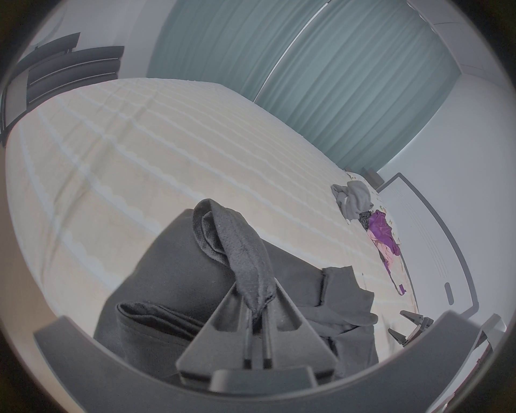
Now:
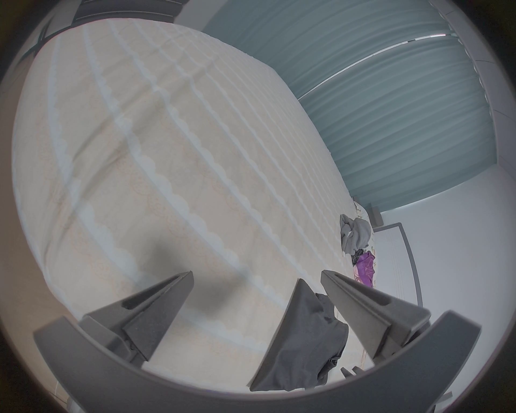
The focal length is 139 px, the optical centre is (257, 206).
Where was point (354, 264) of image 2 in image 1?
[366, 228]
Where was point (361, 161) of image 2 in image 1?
[336, 132]
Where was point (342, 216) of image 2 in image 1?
[333, 186]
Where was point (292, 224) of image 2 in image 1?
[265, 205]
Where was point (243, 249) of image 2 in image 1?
hidden
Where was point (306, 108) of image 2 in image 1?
[264, 105]
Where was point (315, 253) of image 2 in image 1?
[307, 228]
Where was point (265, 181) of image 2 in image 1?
[221, 175]
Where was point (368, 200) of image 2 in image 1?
[360, 165]
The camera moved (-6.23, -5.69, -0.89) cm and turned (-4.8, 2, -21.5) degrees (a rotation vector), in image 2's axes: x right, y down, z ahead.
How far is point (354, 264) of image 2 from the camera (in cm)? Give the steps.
In image 1: (366, 228)
Lens distortion: too large to triangulate
Depth by eye ≈ 60.4 cm
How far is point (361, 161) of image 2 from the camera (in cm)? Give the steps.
In image 1: (336, 132)
Lens distortion: too large to triangulate
Depth by eye ≈ 125.9 cm
